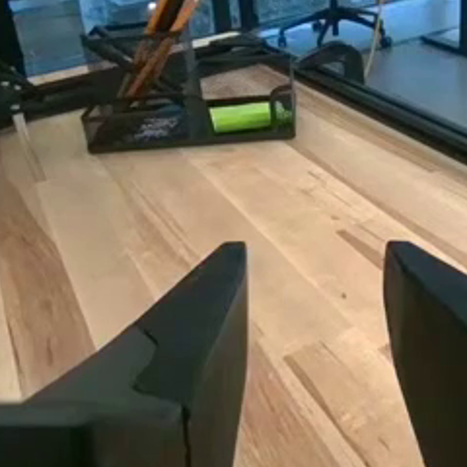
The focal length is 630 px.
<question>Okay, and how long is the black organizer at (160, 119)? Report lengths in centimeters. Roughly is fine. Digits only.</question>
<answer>23</answer>
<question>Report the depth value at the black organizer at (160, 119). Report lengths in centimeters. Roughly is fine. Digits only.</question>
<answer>62</answer>
